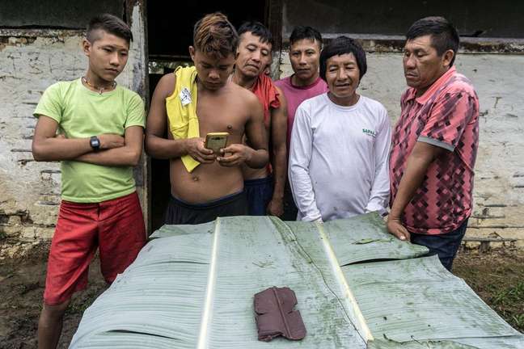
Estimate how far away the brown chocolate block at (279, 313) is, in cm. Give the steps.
Edges: (272, 286), (272, 339)
Physical size ≈ 15.7 cm
Size in pixels = 339 - 286 = 53 px
Focal length ≈ 440 px
Distance from the camera = focal length · physical size / size in pixels = 440 · 15.7 / 53 = 130.3 cm
